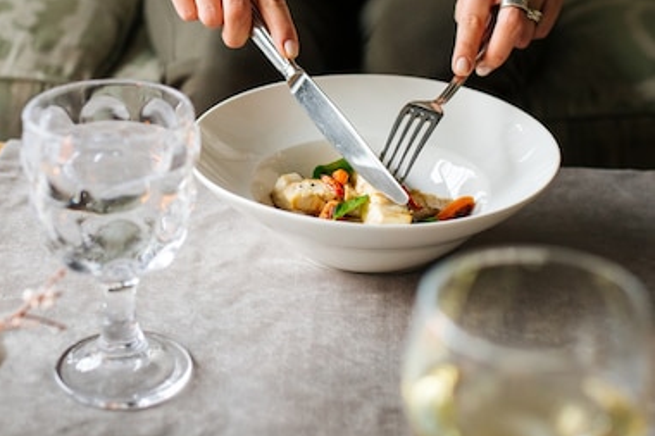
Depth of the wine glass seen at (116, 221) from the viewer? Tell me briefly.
Roughly 0.926 m.
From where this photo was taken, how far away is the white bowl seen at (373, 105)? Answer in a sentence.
That's 1.200 m.
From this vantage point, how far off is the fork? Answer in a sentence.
That's 1.142 m.
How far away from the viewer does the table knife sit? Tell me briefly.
1.135 m, roughly.
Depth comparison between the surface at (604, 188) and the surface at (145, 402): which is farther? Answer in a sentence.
It would be the surface at (604, 188).
